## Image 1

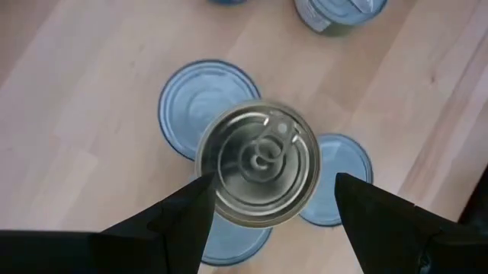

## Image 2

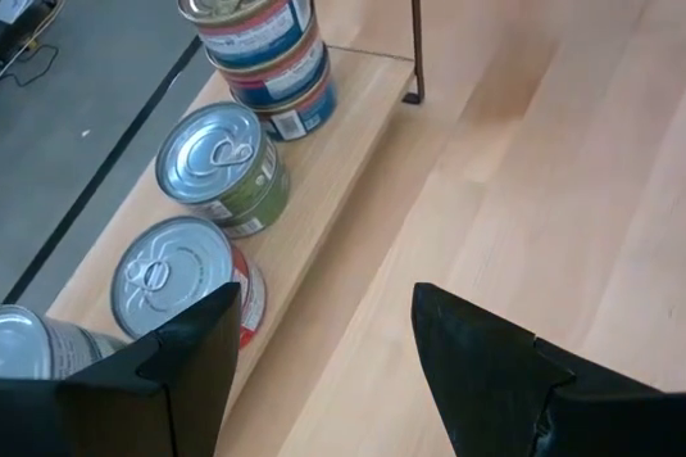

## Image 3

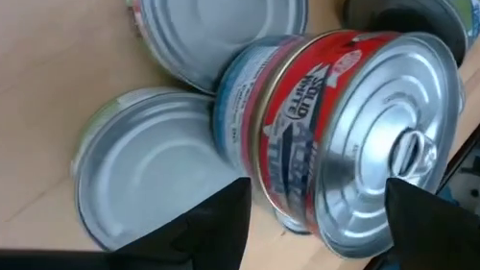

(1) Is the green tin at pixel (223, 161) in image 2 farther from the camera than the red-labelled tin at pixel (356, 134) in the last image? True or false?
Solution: true
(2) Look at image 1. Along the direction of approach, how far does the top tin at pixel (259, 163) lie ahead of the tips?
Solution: 5.4 centimeters
